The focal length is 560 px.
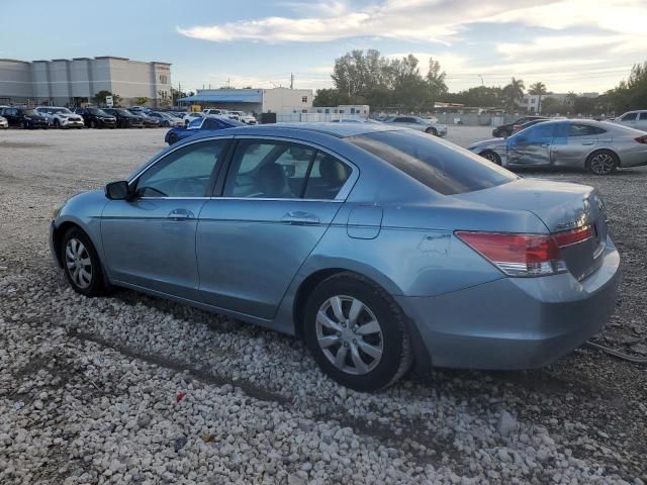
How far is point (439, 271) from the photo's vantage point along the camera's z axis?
2896 millimetres

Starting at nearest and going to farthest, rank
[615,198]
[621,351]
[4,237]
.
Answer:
1. [621,351]
2. [4,237]
3. [615,198]

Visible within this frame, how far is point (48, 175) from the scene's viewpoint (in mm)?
14391

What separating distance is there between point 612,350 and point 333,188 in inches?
89.2

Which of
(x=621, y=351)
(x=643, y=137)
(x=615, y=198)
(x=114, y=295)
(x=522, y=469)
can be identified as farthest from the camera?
(x=643, y=137)

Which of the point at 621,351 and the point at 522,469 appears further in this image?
the point at 621,351

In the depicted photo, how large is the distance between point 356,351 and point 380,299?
39 cm

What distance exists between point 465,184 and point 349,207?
0.77m

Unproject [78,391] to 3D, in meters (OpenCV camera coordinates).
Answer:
(-1.50, 0.92, 3.41)

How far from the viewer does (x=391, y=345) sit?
3104 mm

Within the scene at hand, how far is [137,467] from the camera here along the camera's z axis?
2.71m

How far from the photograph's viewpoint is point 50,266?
19.5 ft

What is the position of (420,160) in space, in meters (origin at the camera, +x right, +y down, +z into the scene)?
(0.62, -0.53, 3.55)

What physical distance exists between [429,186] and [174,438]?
1.97 m

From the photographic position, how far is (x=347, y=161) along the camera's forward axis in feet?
11.1

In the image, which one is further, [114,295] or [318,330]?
[114,295]

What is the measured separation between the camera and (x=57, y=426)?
10.0ft

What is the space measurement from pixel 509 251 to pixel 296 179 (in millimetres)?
1457

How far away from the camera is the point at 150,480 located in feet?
8.63

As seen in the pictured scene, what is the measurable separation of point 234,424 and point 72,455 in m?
0.82

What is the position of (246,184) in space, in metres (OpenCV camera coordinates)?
(-0.54, -0.40, 3.85)

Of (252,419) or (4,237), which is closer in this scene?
(252,419)

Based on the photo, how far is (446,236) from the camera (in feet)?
9.49
